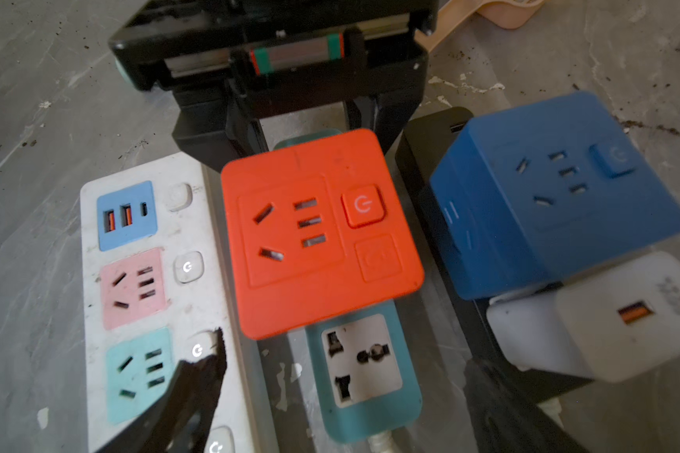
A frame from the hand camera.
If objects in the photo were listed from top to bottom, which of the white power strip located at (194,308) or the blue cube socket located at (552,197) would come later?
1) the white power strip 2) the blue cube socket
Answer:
1)
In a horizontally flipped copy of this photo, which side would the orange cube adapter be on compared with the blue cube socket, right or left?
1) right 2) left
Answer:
1)
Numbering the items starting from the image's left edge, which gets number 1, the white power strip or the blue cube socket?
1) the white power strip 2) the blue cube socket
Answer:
1)
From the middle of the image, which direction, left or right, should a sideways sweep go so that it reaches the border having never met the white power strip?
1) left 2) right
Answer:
2)
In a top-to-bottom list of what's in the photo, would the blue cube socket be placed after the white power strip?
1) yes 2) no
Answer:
2)
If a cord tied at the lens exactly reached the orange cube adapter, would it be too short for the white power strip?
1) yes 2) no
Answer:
1)
